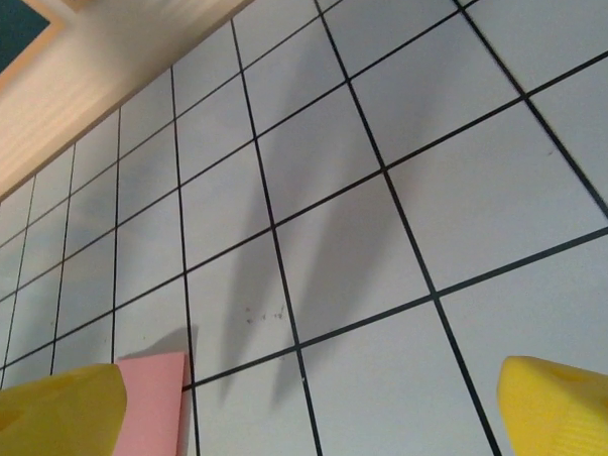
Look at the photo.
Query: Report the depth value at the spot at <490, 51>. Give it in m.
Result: I'd estimate 0.283 metres.
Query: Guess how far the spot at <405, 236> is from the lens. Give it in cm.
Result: Its depth is about 26.5 centimetres.
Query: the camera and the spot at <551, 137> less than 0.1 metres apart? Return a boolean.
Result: false
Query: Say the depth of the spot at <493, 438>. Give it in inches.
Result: The spot at <493, 438> sits about 7.9 inches away.
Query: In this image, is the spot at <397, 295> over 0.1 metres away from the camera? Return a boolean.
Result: true
